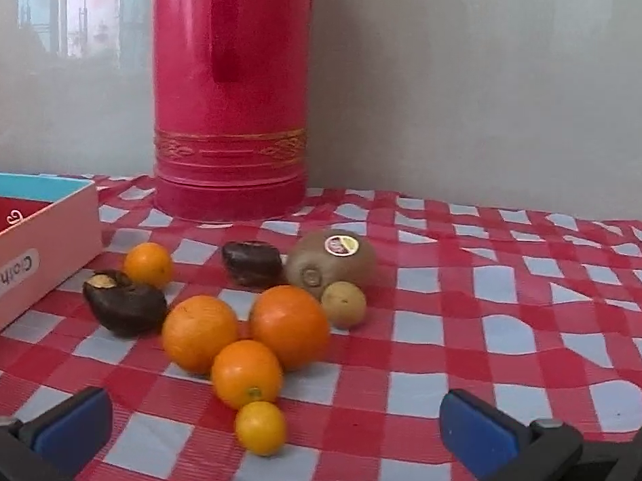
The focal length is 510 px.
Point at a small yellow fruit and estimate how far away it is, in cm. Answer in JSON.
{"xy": [262, 427], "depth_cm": 19.4}
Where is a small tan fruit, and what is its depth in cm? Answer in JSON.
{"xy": [343, 304], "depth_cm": 27.8}
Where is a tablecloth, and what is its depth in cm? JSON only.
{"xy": [596, 356], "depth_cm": 25.8}
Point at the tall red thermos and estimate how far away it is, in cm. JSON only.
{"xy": [233, 30], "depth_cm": 35.3}
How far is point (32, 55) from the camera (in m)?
0.574
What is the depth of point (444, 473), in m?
0.189
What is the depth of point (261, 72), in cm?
39.2
